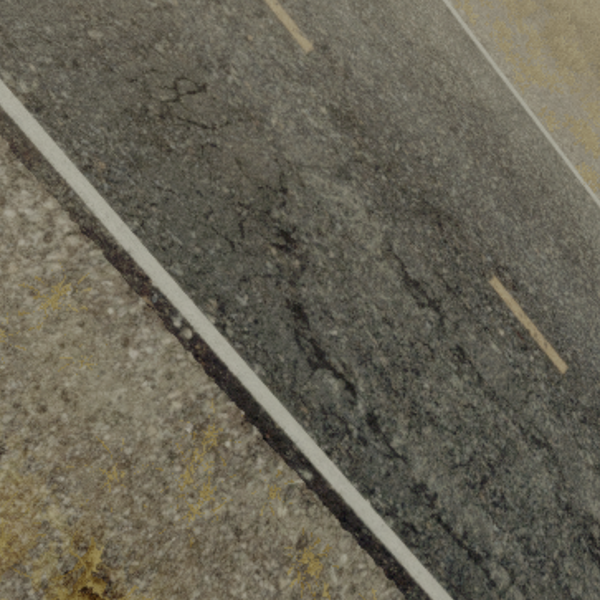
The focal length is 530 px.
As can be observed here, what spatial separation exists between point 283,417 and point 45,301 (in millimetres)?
2566

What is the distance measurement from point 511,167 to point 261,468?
618 cm

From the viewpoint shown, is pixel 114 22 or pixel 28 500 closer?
pixel 28 500

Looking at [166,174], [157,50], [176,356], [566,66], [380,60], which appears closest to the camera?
[176,356]

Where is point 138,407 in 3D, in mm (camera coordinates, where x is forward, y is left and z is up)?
(5363, 1525, -1034)

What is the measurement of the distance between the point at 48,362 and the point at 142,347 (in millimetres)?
816

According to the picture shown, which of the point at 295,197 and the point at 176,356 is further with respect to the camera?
the point at 295,197

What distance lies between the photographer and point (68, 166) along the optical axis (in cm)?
565

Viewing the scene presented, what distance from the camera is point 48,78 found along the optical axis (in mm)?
5815

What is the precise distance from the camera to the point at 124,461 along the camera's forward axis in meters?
5.18

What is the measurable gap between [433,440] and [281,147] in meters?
4.04

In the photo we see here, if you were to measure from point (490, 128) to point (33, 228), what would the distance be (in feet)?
22.3

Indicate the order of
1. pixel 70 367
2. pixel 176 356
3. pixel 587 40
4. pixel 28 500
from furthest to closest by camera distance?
pixel 587 40, pixel 176 356, pixel 70 367, pixel 28 500

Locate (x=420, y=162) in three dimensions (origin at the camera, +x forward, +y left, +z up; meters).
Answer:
(7.49, -1.78, 2.00)

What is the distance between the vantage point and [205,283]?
581 centimetres

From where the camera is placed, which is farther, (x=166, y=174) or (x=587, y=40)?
(x=587, y=40)

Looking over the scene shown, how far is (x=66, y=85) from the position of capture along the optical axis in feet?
19.2

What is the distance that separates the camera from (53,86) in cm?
581

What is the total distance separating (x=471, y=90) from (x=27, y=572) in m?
8.64

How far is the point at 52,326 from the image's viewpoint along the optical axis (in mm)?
5299

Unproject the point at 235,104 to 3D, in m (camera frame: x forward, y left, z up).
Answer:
(6.54, 0.74, 2.37)

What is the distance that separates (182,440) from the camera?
5.42 metres

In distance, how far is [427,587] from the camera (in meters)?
5.75
